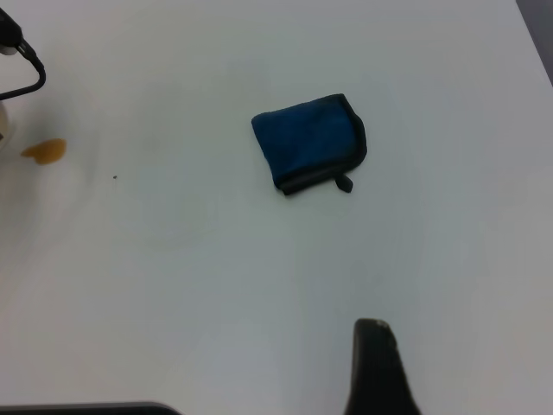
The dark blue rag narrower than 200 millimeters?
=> yes
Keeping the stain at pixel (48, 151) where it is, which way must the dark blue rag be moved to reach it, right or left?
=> left
